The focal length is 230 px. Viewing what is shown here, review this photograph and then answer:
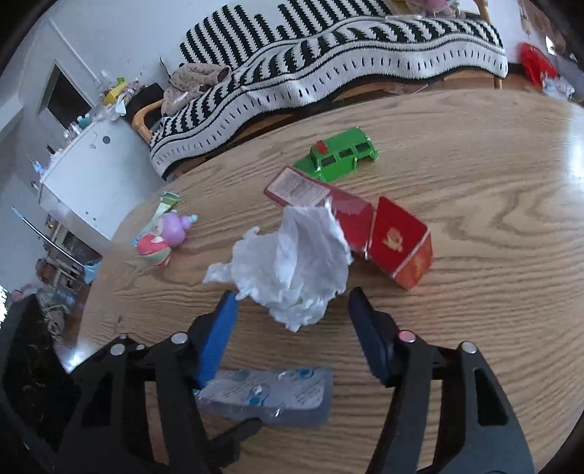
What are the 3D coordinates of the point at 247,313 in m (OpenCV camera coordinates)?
(-0.033, 0.054, 0.155)

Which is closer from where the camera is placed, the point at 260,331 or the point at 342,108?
the point at 260,331

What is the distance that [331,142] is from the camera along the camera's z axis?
17.9 centimetres

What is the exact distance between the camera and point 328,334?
0.403 feet

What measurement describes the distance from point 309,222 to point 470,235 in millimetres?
107

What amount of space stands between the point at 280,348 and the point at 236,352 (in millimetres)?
36

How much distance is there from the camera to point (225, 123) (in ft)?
2.416

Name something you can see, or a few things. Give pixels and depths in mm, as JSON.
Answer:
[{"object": "tissue", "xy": [292, 265], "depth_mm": 107}, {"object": "red box", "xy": [397, 240], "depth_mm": 74}]

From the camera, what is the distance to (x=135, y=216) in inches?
16.62

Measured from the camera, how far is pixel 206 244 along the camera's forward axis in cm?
22.2

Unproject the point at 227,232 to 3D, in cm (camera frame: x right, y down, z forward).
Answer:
(-6.5, -0.6, 21.6)

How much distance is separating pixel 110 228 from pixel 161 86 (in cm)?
108.3

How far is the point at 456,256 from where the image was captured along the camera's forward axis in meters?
0.109

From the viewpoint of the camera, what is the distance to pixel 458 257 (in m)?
0.109

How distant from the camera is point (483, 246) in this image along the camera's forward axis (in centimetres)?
10.2

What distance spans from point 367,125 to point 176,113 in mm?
1042

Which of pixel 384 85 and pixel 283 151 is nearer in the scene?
pixel 283 151

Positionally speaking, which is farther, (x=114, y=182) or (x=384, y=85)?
(x=114, y=182)
